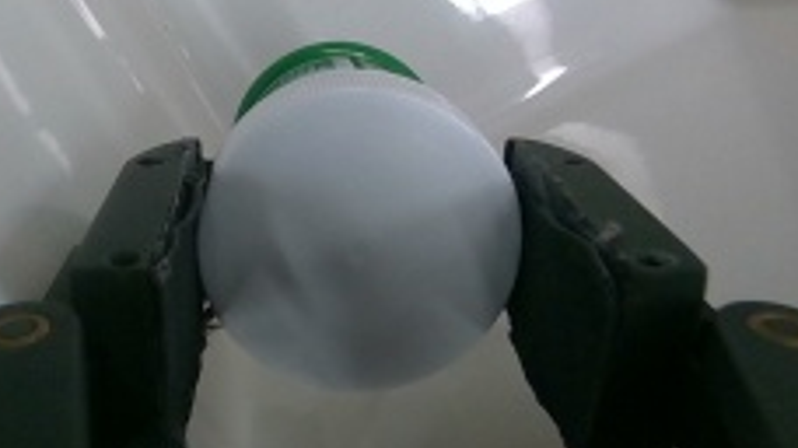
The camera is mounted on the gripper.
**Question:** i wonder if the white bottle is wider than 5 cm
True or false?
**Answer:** false

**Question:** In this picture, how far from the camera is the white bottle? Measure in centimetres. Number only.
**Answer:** 9.0

